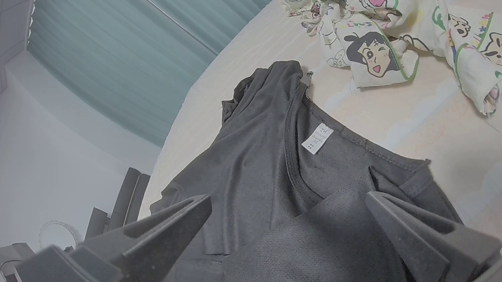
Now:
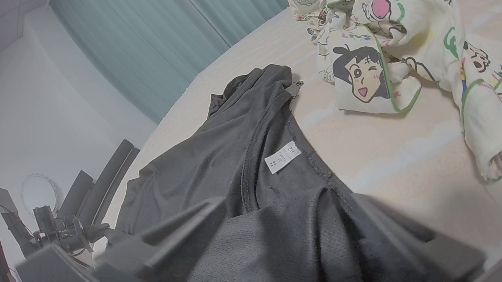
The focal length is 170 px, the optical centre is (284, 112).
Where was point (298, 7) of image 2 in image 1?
[289, 4]
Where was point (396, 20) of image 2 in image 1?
[392, 6]
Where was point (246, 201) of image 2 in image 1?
[296, 184]
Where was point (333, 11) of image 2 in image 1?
[326, 4]
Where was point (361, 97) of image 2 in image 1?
[376, 73]
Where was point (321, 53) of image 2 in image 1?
[326, 43]
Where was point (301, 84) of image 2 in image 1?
[311, 74]
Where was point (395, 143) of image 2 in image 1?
[410, 105]
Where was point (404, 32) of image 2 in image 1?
[400, 16]
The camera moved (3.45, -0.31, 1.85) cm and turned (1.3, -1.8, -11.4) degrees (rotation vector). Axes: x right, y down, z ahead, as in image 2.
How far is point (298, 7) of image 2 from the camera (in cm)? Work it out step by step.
In image 1: (289, 4)
Lens distortion: too large to triangulate
Depth by eye ~ 28.1 cm
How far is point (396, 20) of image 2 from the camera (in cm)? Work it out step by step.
In image 1: (392, 6)
Lens distortion: too large to triangulate
Depth by eye ~ 9.8 cm
